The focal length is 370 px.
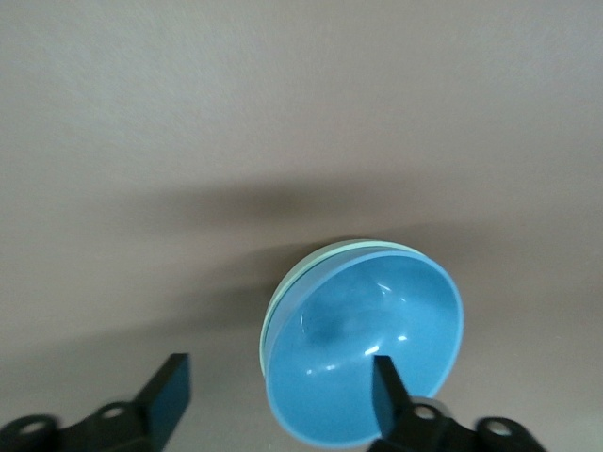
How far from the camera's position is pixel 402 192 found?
28.1 cm

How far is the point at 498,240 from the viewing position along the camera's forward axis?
31.0 centimetres

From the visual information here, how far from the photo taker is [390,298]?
0.923 feet

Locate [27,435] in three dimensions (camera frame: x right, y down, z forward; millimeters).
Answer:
(-73, 54, 96)

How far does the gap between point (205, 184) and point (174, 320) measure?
105 millimetres

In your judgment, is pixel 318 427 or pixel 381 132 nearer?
pixel 318 427

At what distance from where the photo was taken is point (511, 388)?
36.0 centimetres

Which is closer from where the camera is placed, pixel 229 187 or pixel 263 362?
pixel 263 362

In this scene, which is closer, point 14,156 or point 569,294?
point 14,156

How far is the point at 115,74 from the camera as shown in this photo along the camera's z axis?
0.22m

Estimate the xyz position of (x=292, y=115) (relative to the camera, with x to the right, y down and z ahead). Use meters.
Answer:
(-0.008, -0.078, 0.249)

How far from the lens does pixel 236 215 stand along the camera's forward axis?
10.19 inches

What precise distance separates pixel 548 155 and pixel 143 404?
333 mm

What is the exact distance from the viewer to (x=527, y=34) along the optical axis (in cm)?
26.7

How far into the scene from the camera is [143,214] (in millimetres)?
246

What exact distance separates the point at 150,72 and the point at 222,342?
0.645 ft

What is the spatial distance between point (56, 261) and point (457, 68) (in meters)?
0.31

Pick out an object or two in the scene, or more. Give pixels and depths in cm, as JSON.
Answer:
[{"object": "green bowl", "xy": [283, 296], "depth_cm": 23.7}]
